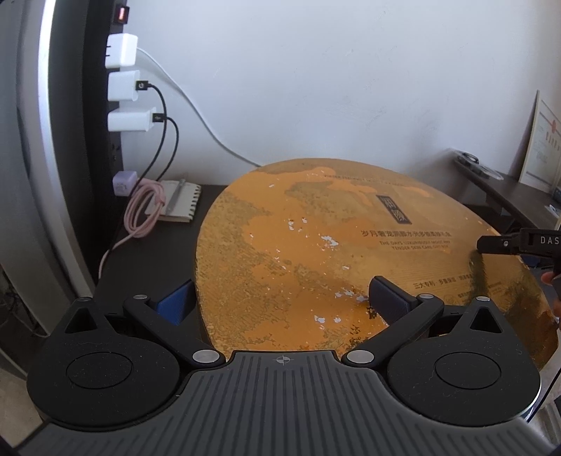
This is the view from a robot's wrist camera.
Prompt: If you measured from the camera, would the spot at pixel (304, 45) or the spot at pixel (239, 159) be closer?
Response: The spot at pixel (304, 45)

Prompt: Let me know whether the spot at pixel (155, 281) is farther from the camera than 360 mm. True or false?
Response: False

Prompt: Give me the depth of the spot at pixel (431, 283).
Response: 165 mm

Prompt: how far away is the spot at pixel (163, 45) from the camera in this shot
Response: 321 mm

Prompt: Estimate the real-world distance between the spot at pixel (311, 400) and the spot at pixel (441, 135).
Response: 632 mm

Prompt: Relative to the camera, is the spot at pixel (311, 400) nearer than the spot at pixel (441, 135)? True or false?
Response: True

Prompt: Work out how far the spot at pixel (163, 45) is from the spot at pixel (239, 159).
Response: 255 mm

